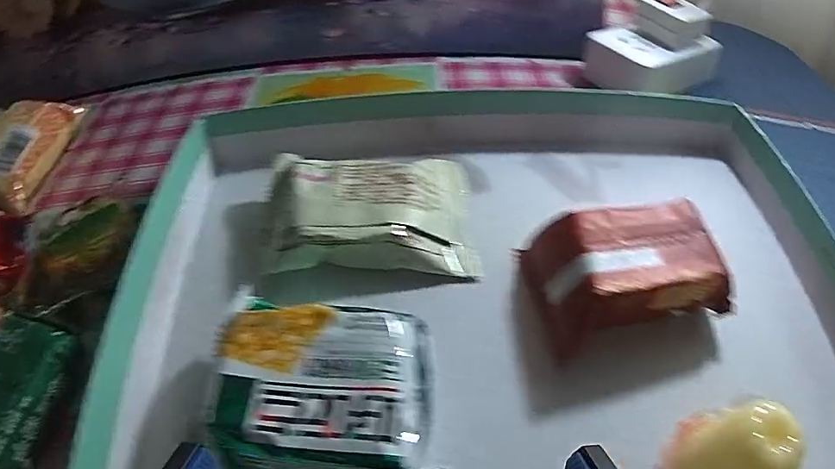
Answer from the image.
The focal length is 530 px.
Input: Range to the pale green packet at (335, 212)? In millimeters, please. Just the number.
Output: 208
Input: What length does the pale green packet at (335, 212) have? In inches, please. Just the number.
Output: 3.3
